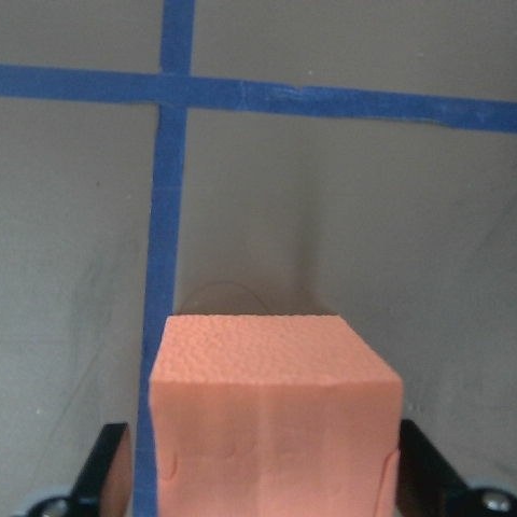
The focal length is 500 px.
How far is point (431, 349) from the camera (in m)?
0.176
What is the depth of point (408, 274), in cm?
17.2
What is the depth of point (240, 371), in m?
0.124
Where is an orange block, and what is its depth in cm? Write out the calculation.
Pixel: (275, 408)
Endpoints: (152, 416), (400, 416)
Size in pixels = 400 − 152 = 248 px
True size ≈ 6.0 cm
Distance = focal length × true size ÷ size in pixels = 500 × 6.0 ÷ 248 = 12.1 cm
